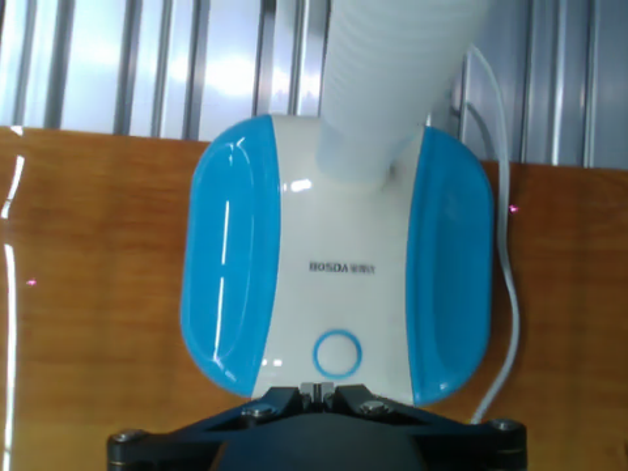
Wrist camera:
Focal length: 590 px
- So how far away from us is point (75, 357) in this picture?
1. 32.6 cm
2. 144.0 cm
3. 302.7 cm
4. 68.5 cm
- 1.
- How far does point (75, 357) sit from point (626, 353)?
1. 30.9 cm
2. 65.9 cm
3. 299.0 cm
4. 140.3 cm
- 1.
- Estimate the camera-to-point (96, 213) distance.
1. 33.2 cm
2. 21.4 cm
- 1.
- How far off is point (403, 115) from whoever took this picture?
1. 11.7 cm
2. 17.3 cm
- 2.
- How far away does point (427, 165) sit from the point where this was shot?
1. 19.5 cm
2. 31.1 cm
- 2.
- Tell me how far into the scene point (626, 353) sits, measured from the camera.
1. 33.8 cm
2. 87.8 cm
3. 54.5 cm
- 1.
